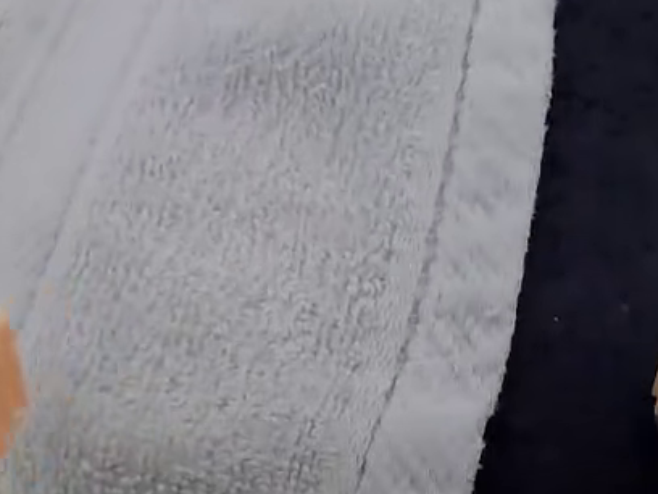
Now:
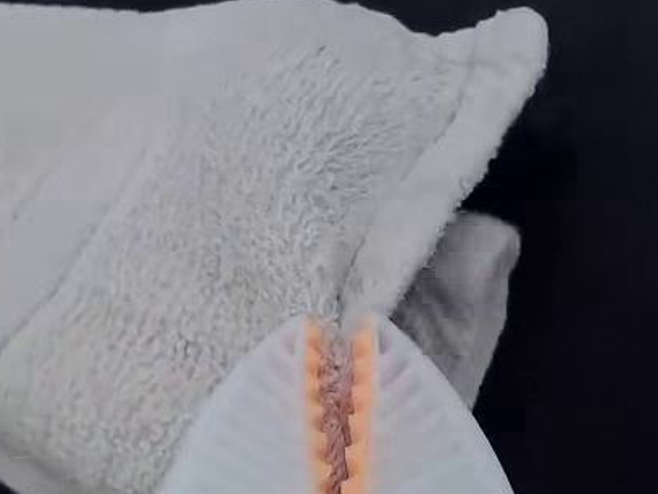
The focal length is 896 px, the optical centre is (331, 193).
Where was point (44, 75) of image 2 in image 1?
out of view
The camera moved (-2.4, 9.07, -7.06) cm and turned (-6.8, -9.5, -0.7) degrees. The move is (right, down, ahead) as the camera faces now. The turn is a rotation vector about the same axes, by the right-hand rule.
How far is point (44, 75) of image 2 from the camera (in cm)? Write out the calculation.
In image 1: out of view, so can't triangulate
Estimated depth ≈ 20.6 cm
